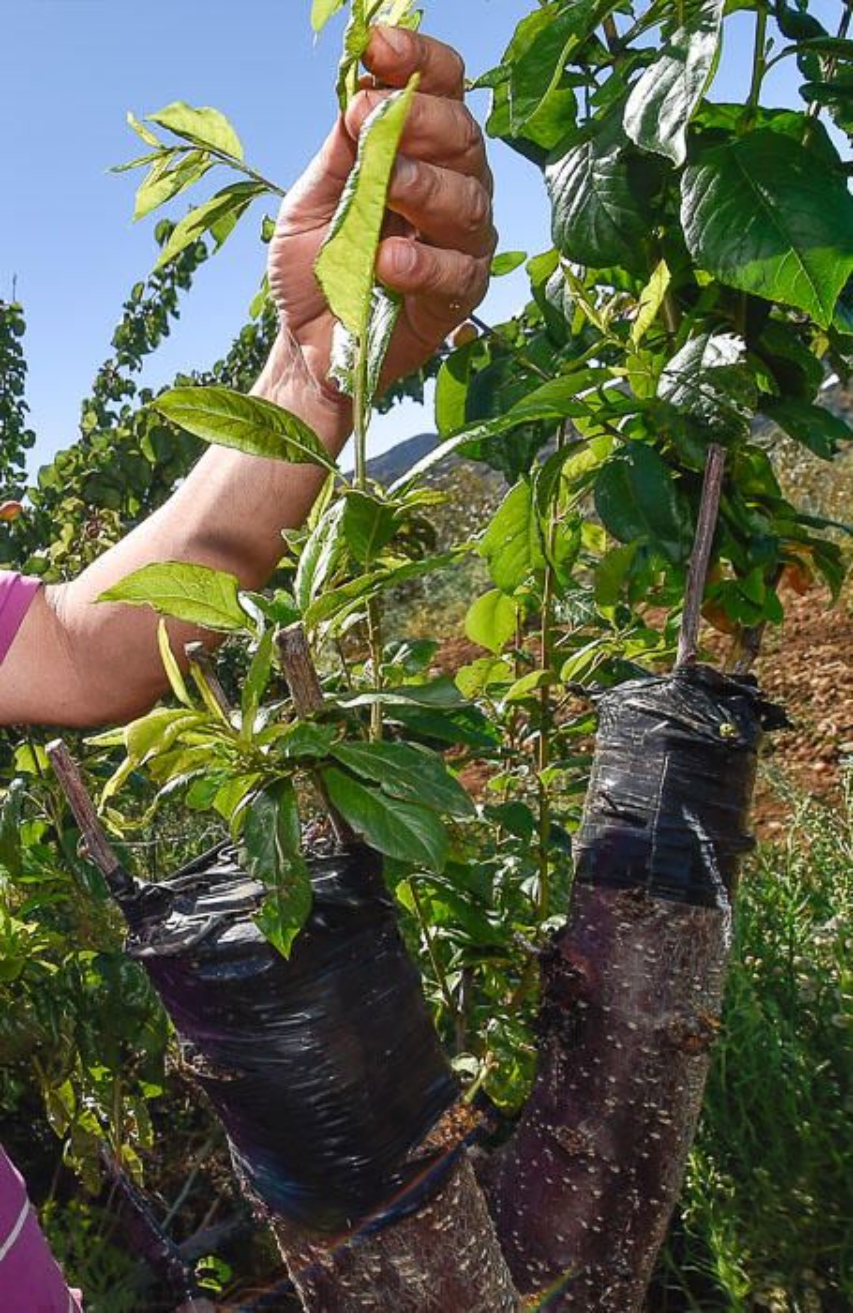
<question>What size is the twig @ (308, 706) along its longest edge? [cm] Number only.</question>
<answer>8.6</answer>
<question>Check whether the width of the black tape wrapping @ (302, 1034) is under 7 cm.</question>
<answer>No.</answer>
<question>I'd like the real length of the black tape wrapping @ (302, 1034), please. [cm] Number only.</question>
<answer>16.8</answer>
<question>What would you say the width of the twig @ (308, 706) is? [cm] Number only.</question>
<answer>1.1</answer>
<question>How far does the camera sit from the black tape wrapping @ (302, 1034)? [cm] Number only.</question>
<answer>71.2</answer>
<question>So how far away from us is the twig @ (308, 706) in this picture? [cm] Number only.</question>
<answer>68.6</answer>
